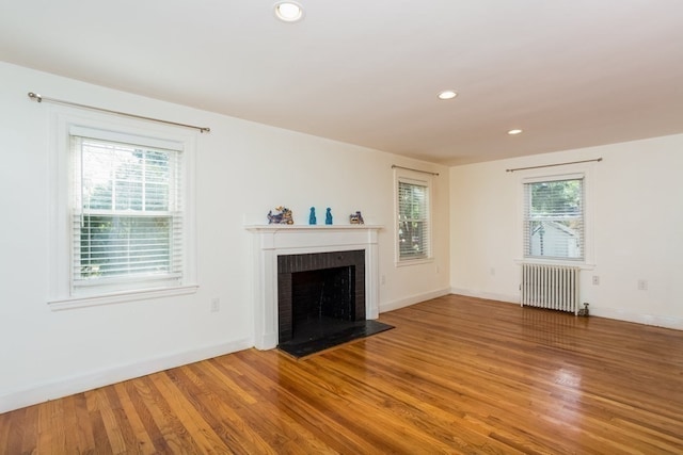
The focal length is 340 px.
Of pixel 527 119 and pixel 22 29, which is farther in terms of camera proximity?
pixel 527 119

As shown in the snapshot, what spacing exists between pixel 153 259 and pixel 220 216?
2.31 ft

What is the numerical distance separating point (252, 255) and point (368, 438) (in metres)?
2.10

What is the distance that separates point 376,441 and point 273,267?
199 centimetres

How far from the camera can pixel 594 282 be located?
15.6 ft

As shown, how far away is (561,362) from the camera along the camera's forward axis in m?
3.10

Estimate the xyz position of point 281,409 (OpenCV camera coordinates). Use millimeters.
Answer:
(-417, 1261, 2357)

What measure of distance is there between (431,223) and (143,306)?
442cm

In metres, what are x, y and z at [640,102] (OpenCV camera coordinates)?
(2.66, -1.11, 3.04)

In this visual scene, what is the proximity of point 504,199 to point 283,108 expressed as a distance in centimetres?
409

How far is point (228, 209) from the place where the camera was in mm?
3434

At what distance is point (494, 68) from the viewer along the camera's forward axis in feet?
7.81

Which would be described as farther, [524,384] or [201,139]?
[201,139]

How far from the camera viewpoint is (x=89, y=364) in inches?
105

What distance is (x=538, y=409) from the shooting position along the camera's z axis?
232cm

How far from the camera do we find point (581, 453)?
6.18ft

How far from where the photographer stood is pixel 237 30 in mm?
1925

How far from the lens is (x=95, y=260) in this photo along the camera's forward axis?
2.77 meters

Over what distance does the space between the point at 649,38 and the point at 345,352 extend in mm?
3270

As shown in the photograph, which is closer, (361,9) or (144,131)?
(361,9)

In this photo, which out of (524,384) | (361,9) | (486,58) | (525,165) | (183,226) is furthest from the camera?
(525,165)

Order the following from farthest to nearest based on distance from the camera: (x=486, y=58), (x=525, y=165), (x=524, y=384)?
(x=525, y=165) → (x=524, y=384) → (x=486, y=58)

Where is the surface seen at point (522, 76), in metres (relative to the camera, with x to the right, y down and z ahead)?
(1.33, -1.11, 2.50)
